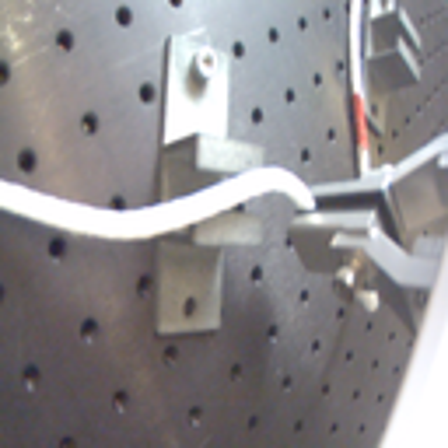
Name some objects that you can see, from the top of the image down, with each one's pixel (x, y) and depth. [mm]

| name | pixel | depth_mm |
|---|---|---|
| metal bracket | [393, 43] | 211 |
| metal screw | [204, 64] | 142 |
| metal bracket | [197, 148] | 114 |

